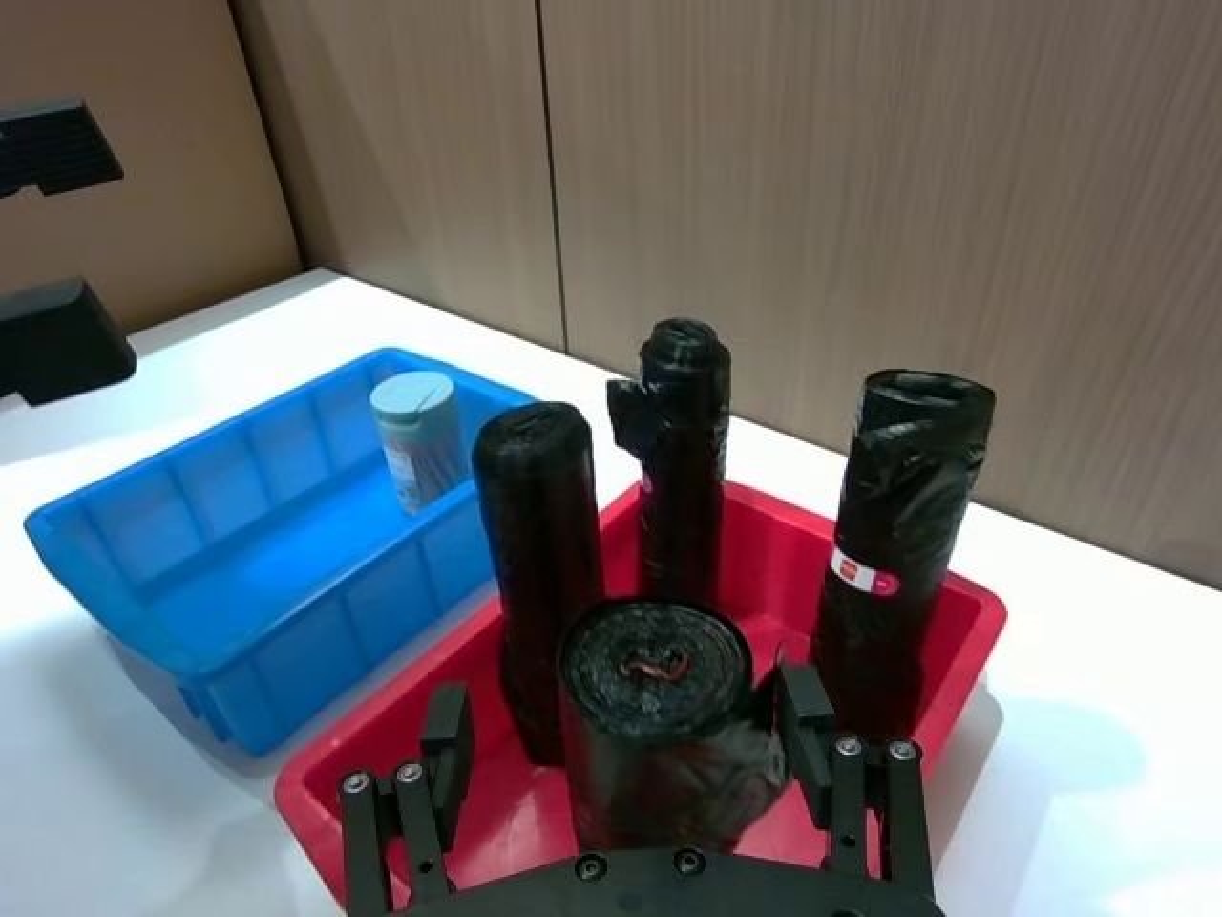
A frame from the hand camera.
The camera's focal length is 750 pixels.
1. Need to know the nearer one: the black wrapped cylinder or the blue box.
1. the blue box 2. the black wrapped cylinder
2
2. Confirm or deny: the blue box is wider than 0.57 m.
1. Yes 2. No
2
